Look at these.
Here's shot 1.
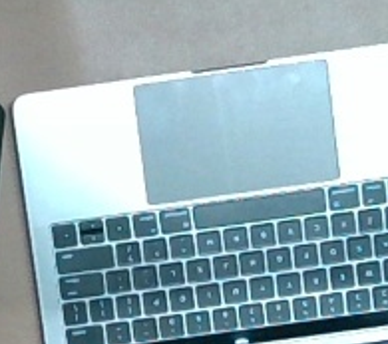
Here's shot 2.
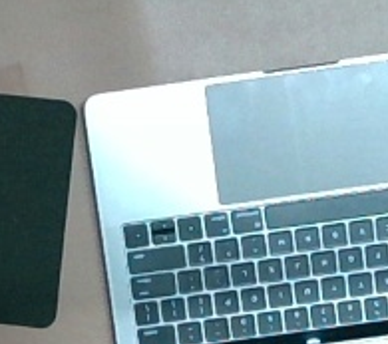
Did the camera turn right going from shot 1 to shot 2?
No.
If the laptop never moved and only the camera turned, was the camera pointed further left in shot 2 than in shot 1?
Yes.
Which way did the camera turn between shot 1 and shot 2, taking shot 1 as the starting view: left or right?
Left.
